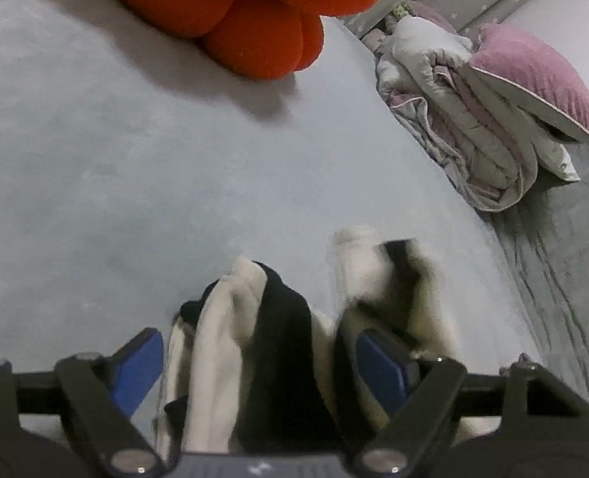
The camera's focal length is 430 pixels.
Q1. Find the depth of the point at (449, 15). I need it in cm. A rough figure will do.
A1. The camera is separated from the point at (449, 15) by 215 cm.

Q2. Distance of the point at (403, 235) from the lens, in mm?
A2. From the lens, the point at (403, 235) is about 564 mm away.

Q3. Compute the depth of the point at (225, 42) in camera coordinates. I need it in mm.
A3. The point at (225, 42) sits 407 mm from the camera.

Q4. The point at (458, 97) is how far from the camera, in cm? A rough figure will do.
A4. From where the picture was taken, the point at (458, 97) is about 98 cm away.

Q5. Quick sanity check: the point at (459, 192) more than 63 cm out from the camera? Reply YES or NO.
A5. YES

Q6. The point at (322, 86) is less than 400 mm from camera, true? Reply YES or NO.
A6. NO

